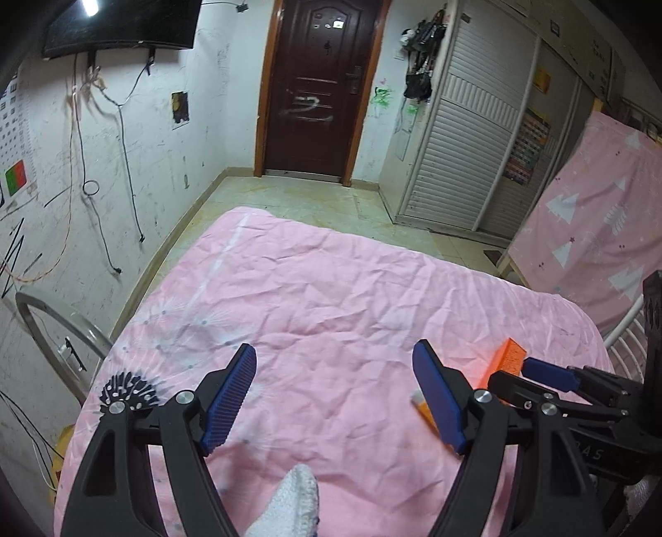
Does the spot at (296, 176) sit beyond the 500 centimeters mark from the camera? (Y/N)
=> N
Give me the range from the camera to the spot at (210, 121). [centimetres]
=> Around 147.4 centimeters
From the camera's viewpoint, is the spot at (384, 480) closer in than the spot at (386, 419)? (Y/N)
=> Y
does the camera sit more than 100 centimeters from the spot at (273, 154)
(Y/N)
=> Y
